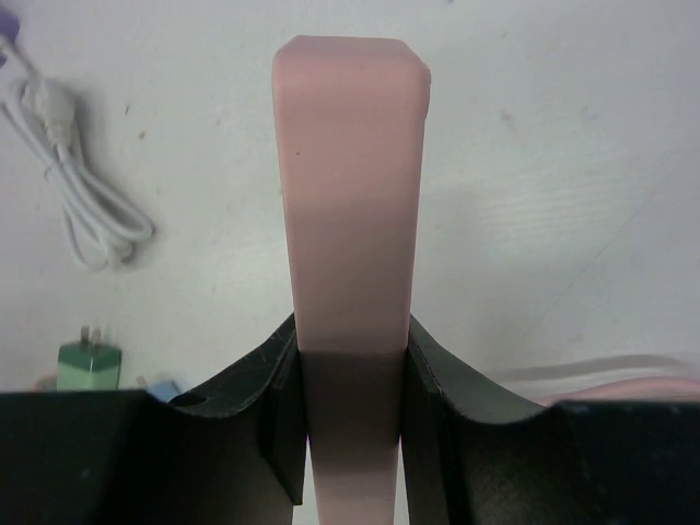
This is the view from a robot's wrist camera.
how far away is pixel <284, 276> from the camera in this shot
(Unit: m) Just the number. 0.302
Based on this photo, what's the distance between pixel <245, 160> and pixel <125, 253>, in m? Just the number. 0.121
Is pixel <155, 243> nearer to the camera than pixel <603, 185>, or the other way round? pixel <603, 185>
